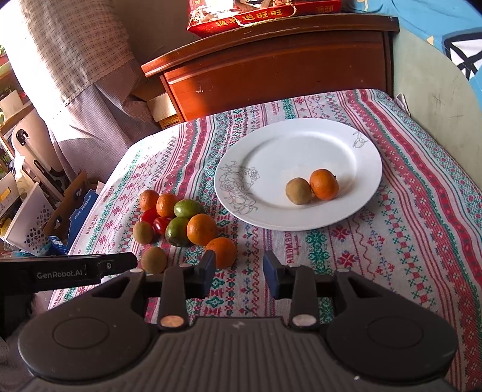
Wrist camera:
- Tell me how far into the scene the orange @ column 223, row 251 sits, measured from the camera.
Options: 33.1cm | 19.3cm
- 19.3cm
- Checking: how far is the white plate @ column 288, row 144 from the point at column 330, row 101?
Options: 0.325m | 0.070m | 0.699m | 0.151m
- 0.151m
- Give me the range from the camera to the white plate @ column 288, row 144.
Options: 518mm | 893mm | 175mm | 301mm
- 301mm
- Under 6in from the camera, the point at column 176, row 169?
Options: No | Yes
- No
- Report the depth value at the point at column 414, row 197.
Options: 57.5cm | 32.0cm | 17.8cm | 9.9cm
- 17.8cm
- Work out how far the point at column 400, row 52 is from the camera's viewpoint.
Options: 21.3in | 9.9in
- 9.9in
